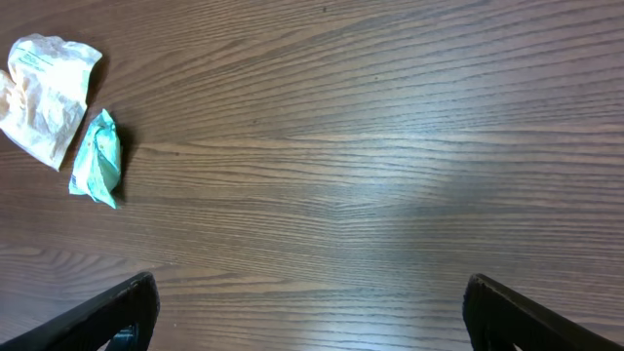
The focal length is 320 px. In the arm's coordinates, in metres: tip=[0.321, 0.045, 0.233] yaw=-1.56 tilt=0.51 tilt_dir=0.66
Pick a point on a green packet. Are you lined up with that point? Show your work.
Green packet: pixel (96, 175)
Where the gripper would land: (385, 201)
Offset right in the picture ≈ -0.370 m
Offset up in the picture ≈ 0.022 m
Picture right, in the arm's axes = (cos(yaw), sin(yaw)) = (cos(-1.56), sin(-1.56)) = (0.011, -1.000)
Picture up, in the arm's axes = (-sin(yaw), cos(yaw)) = (1.000, 0.011)
Move = offset right · picture right + offset up · picture up = -0.370 · (0.011, -1.000) + 0.022 · (1.000, 0.011) = (0.018, 0.370) m
Goal = tip + move = (0.321, 0.045) + (0.018, 0.370) = (0.339, 0.415) m
Distance to move = √(0.018² + 0.370²) = 0.370 m
Lined up (within 0.02 m)? 0.370 ≥ 0.02, so no
